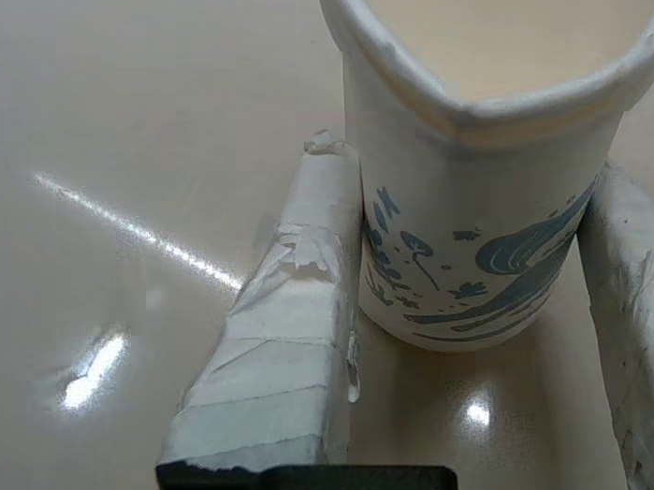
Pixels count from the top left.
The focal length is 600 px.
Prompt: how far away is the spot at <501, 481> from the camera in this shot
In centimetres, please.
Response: Somewhere near 13.8 centimetres.

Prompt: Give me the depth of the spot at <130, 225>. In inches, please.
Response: The depth is 6.9 inches.

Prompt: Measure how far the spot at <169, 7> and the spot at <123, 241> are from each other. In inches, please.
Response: Approximately 3.7 inches.

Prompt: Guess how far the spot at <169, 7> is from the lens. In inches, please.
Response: Around 8.6 inches.

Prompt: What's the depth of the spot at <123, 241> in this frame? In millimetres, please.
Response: About 173 millimetres.

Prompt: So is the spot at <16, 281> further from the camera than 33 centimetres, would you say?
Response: no

